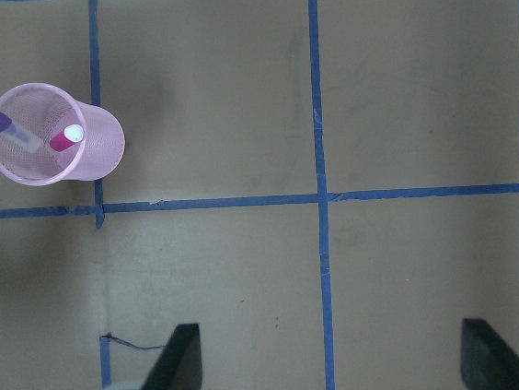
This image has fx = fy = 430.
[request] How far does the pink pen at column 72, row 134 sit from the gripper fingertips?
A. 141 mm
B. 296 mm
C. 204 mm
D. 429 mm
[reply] B
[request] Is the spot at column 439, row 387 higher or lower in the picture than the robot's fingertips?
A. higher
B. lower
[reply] B
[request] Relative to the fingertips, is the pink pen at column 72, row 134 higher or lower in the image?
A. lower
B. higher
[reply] B
